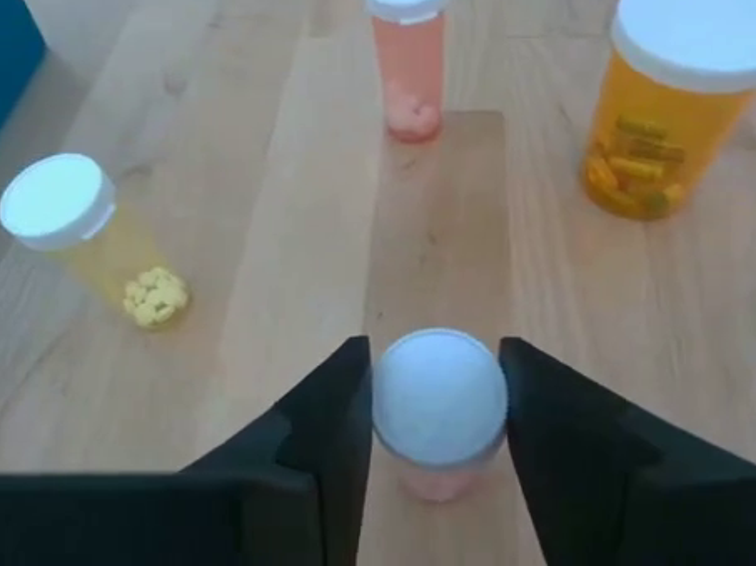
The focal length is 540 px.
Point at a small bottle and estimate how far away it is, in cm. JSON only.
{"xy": [64, 217], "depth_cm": 13.0}
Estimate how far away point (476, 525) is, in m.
0.143
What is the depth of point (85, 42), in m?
0.269
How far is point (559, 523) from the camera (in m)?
0.078
